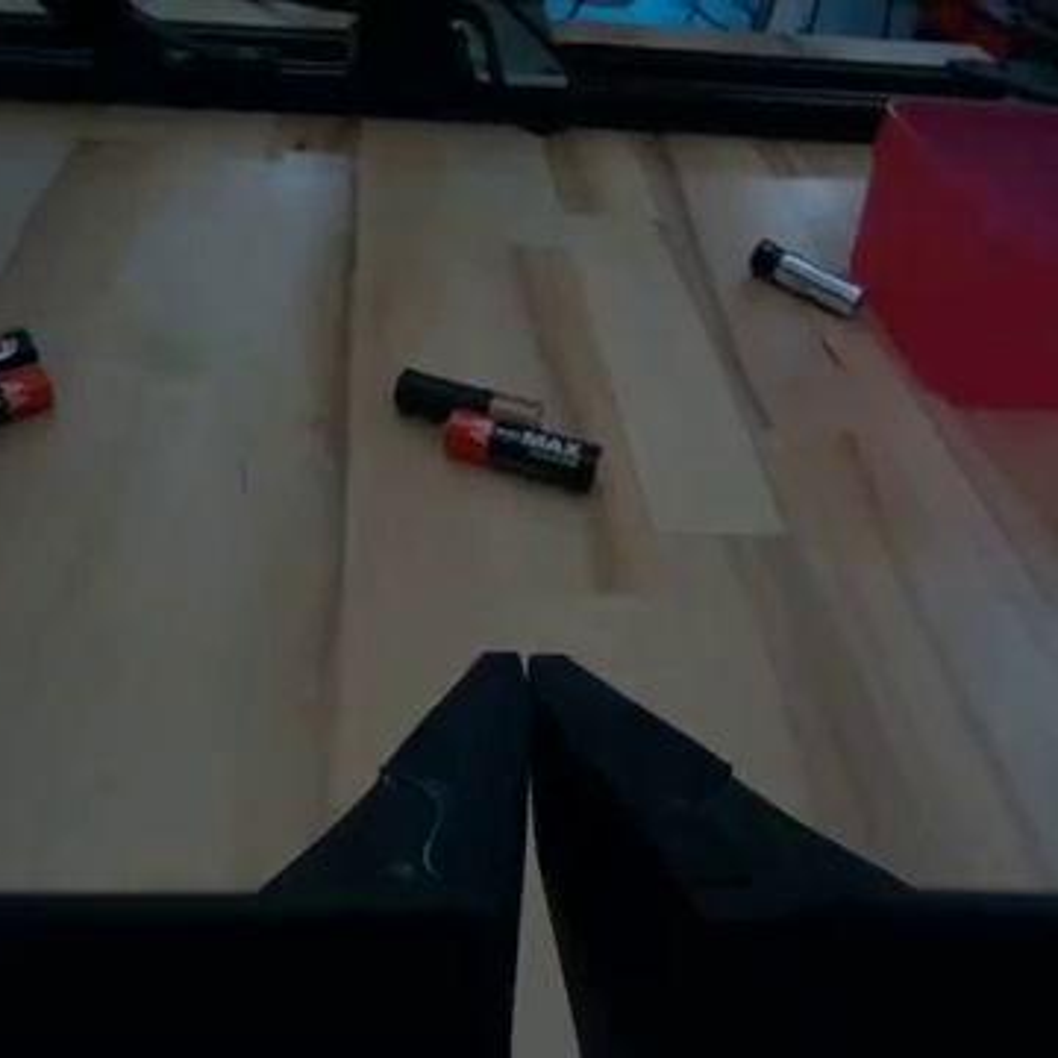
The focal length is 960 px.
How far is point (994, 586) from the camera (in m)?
0.279
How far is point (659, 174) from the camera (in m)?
0.474
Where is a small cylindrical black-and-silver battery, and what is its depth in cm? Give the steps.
Position in the image: (780, 265)
Opposite edges: (752, 253), (858, 304)
Apparent span = sqrt((858 - 752)^2 + (304 - 253)^2) = 118 px
True span ≈ 4.8 cm
Depth = focal length * true span / apparent span = 960 * 4.8 / 118 = 39.1 cm
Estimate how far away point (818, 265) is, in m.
0.415
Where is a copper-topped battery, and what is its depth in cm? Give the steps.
Position in the image: (433, 395)
Opposite edges: (394, 387), (534, 424)
Apparent span = sqrt((534 - 394)^2 + (424 - 387)^2) = 145 px
True span ≈ 4.7 cm
Depth = focal length * true span / apparent span = 960 * 4.7 / 145 = 31.1 cm
